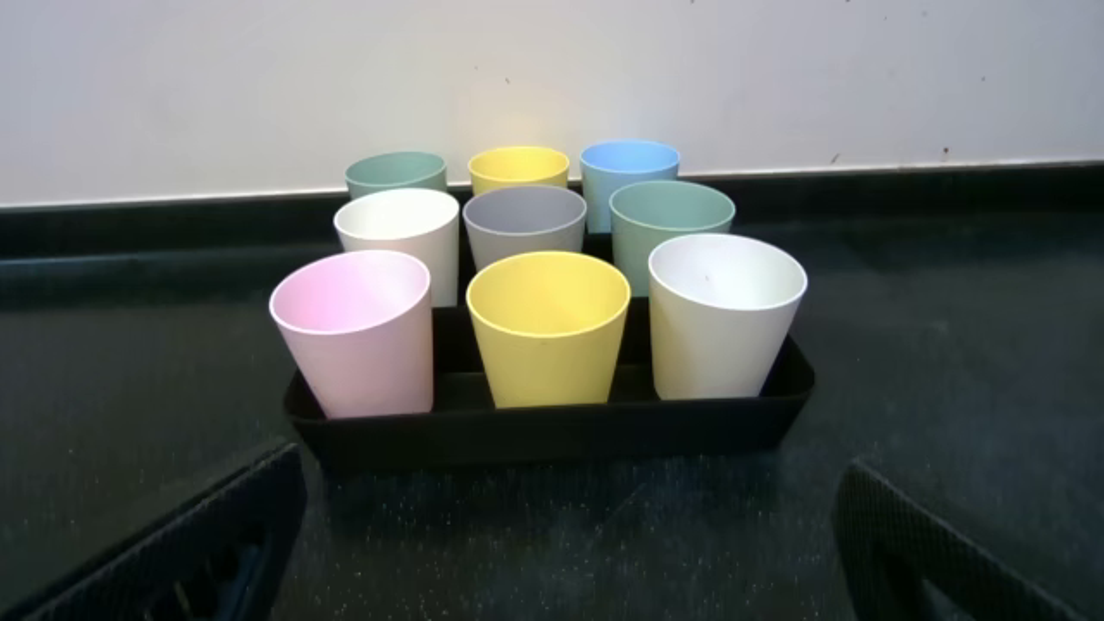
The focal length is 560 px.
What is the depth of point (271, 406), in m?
0.335
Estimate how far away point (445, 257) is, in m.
0.345
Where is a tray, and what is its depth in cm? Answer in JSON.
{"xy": [639, 425], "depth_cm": 27.5}
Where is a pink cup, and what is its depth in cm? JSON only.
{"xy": [351, 311], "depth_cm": 30.1}
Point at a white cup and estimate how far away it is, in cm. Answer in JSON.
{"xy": [727, 283], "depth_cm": 30.2}
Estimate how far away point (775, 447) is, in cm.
29.5
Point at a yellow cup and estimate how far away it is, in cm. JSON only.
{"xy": [545, 295], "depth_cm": 29.3}
